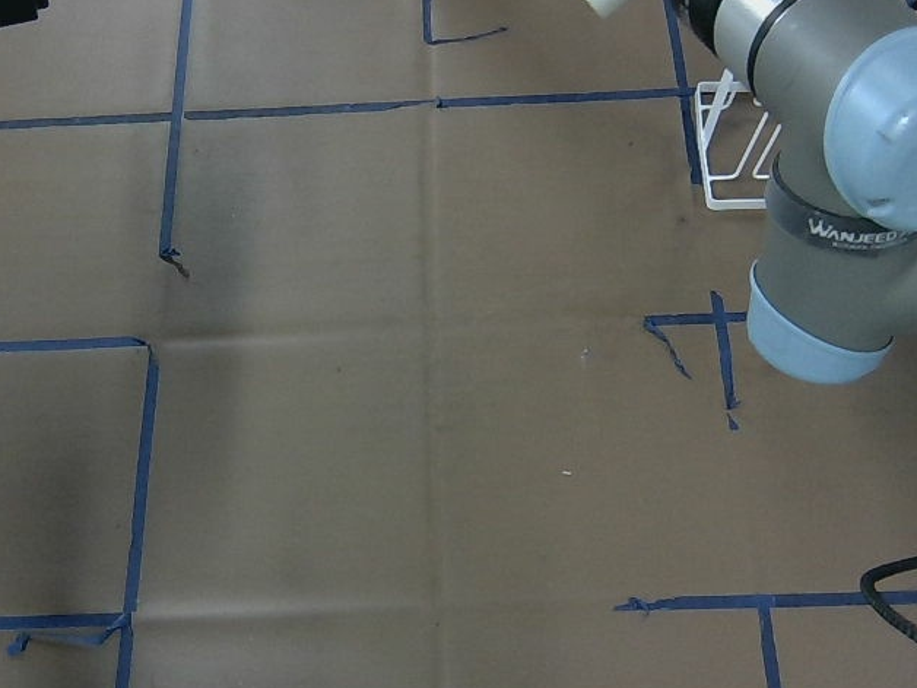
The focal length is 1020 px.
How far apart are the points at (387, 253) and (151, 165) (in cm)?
25.1
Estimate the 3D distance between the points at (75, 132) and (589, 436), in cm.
57.1
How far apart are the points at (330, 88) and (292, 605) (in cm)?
49.6
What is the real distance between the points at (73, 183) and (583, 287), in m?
0.491
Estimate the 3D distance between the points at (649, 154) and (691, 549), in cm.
36.8
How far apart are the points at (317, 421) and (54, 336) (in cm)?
25.2
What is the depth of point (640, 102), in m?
0.973
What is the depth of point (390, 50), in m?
1.015
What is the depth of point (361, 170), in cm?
95.3
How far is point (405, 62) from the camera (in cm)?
100.2
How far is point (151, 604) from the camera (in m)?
0.800
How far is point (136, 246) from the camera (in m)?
0.939
